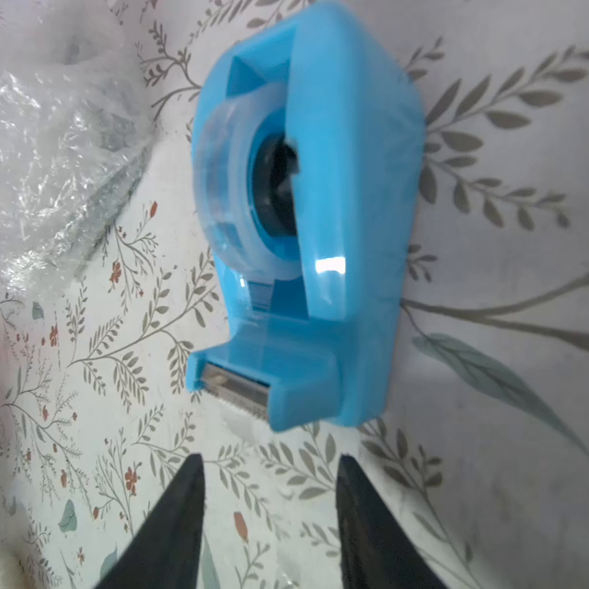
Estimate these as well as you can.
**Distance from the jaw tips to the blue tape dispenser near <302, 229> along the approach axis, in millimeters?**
14 mm.

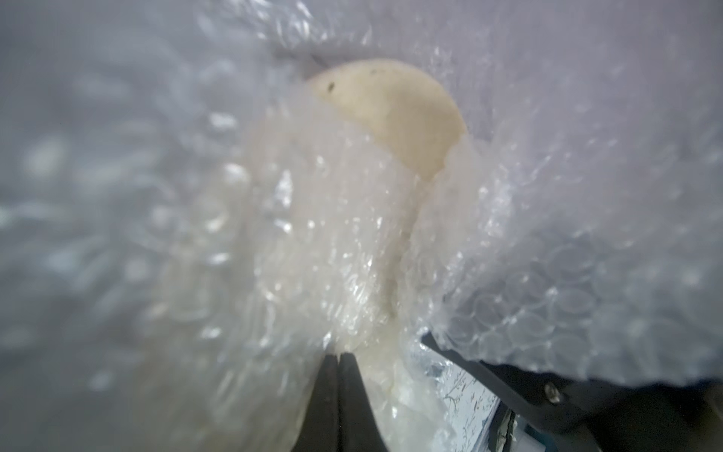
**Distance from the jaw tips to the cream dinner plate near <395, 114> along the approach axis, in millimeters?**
26 mm.

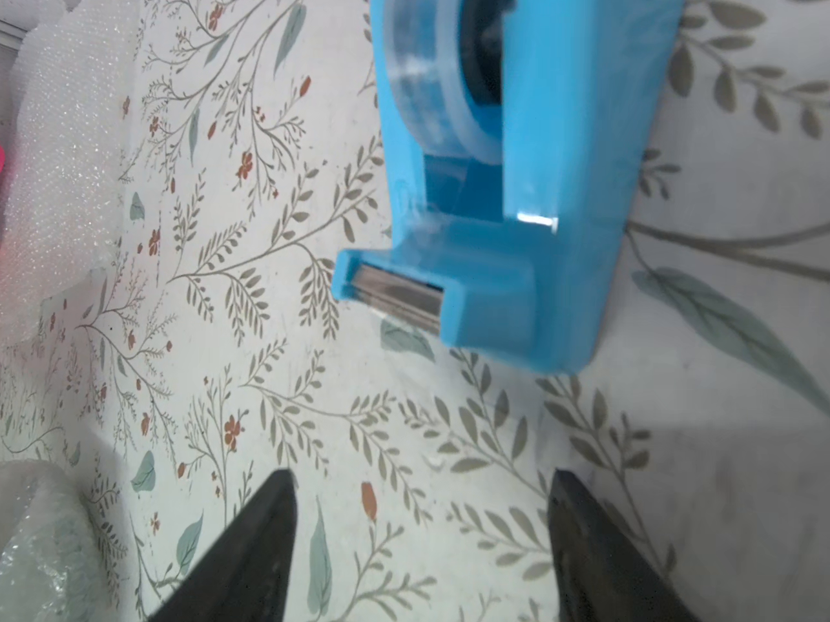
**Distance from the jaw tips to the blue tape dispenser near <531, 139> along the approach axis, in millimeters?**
17 mm.

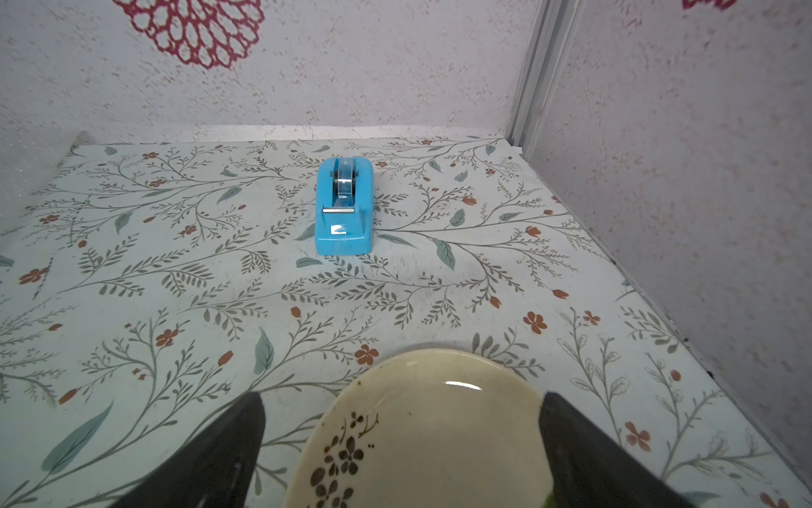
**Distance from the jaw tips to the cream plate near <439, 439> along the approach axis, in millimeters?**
36 mm.

